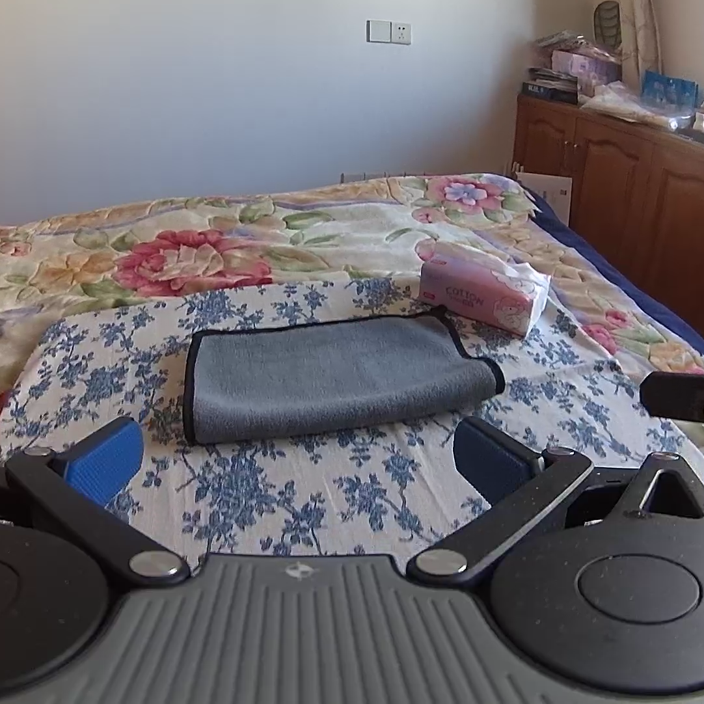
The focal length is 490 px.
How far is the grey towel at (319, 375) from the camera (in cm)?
46.1
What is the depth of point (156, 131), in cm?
158.5
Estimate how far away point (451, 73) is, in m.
1.650
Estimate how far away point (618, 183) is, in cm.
126.8
